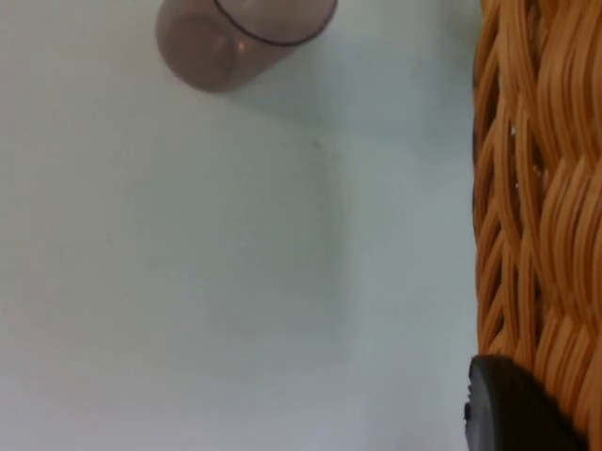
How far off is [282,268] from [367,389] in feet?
0.341

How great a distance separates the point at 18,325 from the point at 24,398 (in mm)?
37

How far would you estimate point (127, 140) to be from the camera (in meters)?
0.333

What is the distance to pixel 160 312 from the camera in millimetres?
333

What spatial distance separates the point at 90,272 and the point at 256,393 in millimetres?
123

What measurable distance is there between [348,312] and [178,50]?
198mm

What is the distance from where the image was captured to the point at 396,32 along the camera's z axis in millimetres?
435

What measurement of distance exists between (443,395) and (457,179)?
0.163m

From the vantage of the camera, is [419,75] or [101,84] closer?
[101,84]

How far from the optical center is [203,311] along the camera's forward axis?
1.133 feet

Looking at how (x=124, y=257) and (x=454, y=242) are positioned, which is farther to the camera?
(x=454, y=242)

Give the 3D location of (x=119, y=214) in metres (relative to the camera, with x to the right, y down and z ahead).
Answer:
(-0.104, -0.012, 0.327)

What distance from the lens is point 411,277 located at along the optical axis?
16.58 inches

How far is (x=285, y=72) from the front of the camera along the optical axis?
388mm

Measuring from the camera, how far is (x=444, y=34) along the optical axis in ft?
1.501

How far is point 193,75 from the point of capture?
342 mm

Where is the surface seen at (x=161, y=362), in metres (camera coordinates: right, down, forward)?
(-0.082, 0.072, 0.330)

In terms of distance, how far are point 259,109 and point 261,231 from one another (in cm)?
8.0

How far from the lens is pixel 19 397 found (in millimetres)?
295

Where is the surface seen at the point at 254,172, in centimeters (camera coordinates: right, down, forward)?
(-3.2, -4.1, 37.0)
